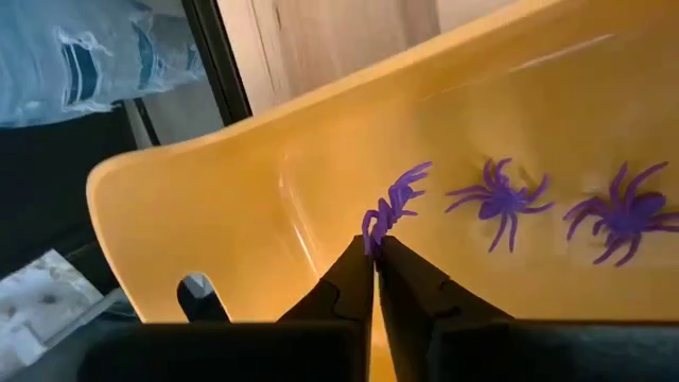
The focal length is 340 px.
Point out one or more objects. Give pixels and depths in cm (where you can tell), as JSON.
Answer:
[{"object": "purple spider", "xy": [395, 202]}, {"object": "yellow tray", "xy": [244, 212], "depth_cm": 14.4}]

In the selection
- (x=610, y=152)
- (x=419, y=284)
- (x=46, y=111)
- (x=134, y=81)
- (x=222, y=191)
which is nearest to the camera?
(x=419, y=284)

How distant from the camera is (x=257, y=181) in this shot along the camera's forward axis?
15.0cm

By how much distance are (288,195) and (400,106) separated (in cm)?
6.8

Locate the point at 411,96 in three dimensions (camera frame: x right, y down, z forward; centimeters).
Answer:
(2.3, -3.4, 12.2)

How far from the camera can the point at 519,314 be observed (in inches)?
5.26

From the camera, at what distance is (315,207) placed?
6.34 inches

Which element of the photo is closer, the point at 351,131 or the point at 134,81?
the point at 351,131

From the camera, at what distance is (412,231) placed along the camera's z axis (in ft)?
0.464

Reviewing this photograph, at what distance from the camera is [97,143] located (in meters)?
1.357

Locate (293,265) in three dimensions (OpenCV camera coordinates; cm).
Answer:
(-2.5, 3.6, 16.5)

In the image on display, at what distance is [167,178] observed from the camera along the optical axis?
0.112 metres

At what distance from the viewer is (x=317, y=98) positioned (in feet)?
0.276

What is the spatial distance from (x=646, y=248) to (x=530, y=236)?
0.032 m

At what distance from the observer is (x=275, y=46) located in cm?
14.3

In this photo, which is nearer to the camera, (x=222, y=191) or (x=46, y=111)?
(x=222, y=191)

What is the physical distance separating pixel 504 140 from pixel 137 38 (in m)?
0.631
